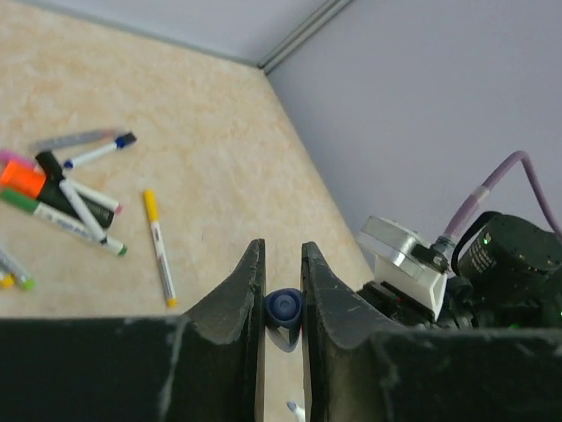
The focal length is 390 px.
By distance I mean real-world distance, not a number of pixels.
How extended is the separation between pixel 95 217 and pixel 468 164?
0.684m

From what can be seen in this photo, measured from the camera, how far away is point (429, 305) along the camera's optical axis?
273 millimetres

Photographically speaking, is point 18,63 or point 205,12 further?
point 205,12

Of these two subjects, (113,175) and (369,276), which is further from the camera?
(369,276)

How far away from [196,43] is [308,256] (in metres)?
0.731

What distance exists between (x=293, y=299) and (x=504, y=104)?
76.9 centimetres

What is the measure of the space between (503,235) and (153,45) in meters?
0.580

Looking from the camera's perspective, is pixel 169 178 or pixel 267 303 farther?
pixel 169 178

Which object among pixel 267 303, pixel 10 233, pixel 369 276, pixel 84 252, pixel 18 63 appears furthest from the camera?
pixel 369 276

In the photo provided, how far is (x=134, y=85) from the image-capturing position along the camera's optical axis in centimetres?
54.8

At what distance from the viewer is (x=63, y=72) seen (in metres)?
0.463

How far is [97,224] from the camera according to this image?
0.383m

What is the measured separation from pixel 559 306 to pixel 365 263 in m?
0.509

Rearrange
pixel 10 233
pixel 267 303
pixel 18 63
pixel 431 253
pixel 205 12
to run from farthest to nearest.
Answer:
pixel 205 12
pixel 18 63
pixel 10 233
pixel 431 253
pixel 267 303

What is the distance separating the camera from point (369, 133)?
86.1 centimetres

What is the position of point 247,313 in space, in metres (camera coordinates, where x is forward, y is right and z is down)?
(0.083, -0.007, 0.021)

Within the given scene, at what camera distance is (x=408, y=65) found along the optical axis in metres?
0.797

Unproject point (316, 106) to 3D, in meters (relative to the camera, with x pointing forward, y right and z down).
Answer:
(0.914, 0.084, -0.246)

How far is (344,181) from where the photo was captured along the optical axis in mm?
908

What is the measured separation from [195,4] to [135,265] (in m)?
0.475

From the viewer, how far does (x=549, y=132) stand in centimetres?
69.2

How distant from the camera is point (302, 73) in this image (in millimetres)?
920

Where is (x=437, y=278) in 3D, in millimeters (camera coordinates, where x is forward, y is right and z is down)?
(268, 108, 46)
